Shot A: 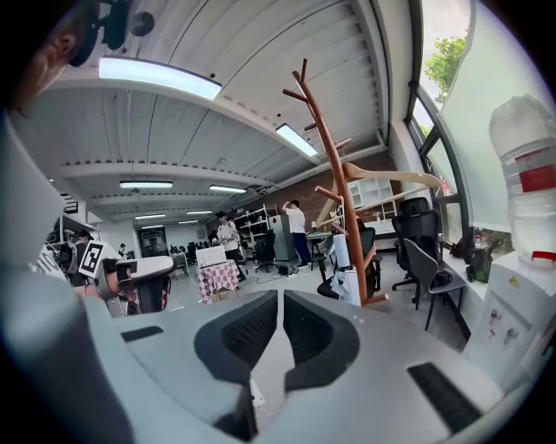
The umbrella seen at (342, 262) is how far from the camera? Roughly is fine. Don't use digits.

Thirty-three centimetres.

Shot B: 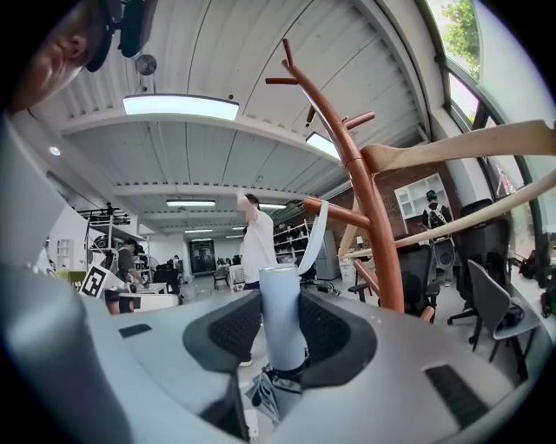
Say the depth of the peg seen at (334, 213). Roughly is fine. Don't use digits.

Sixteen centimetres.

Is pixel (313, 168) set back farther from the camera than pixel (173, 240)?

No.

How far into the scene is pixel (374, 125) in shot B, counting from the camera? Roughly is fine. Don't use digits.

One hundred seventy-one centimetres.

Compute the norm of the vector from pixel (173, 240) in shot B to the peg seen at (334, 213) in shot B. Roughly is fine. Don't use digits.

Six hundred eighty-two centimetres.

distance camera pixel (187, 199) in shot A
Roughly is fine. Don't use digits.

Four hundred twenty-eight centimetres.

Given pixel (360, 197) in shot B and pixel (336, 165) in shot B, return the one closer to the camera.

Pixel (360, 197) in shot B.

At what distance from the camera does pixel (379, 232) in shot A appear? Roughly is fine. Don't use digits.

Two hundred seventy-six centimetres.

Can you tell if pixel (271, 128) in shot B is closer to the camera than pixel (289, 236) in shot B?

Yes.

